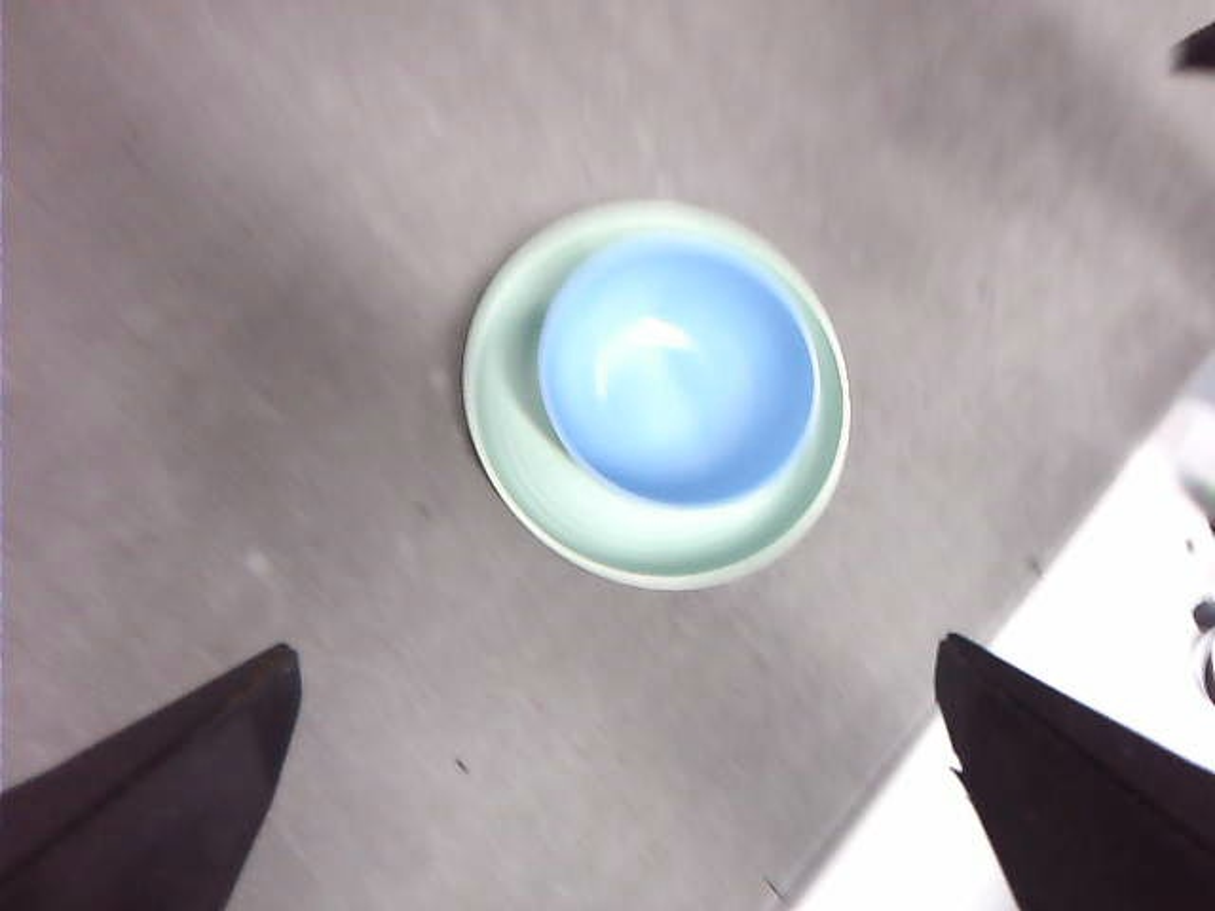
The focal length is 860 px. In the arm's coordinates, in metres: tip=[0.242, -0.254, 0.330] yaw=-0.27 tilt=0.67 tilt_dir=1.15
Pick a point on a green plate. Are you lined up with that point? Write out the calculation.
Green plate: pixel (638, 541)
Where the gripper would land if it went straight down: (552, 710)
Gap right in the image ≈ 0.043 m
Gap up in the image ≈ 0.081 m
Image right, in the arm's axes = (cos(yaw), sin(yaw)) = (cos(-0.27), sin(-0.27)) = (0.964, -0.267)
Image up, in the arm's axes = (-sin(yaw), cos(yaw)) = (0.267, 0.964)
Move = gap right × image right + gap up × image up = 0.043 × (0.964, -0.267) + 0.081 × (0.267, 0.964) = (0.063, 0.067) m
New position = tip + move = (0.242, -0.254) + (0.063, 0.067) = (0.305, -0.187) m
Length of the move = √(0.063² + 0.067²) = 0.092 m
Lined up (within 0.02 m)? 0.092 ≥ 0.02, so no
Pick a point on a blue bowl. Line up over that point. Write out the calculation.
Blue bowl: pixel (676, 352)
Where the gripper would land if it went straight down: (552, 710)
Gap right in the image ≈ 0.065 m
Gap up in the image ≈ 0.188 m
Image right, in the arm's axes = (cos(yaw), sin(yaw)) = (cos(-0.27), sin(-0.27)) = (0.964, -0.267)
Image up, in the arm's axes = (-sin(yaw), cos(yaw)) = (0.267, 0.964)
Move = gap right × image right + gap up × image up = 0.065 × (0.964, -0.267) + 0.188 × (0.267, 0.964) = (0.113, 0.164) m
New position = tip + move = (0.242, -0.254) + (0.113, 0.164) = (0.355, -0.090) m
Length of the move = √(0.113² + 0.164²) = 0.199 m
Lined up already (within 0.02 m)? 0.199 ≥ 0.02, so no
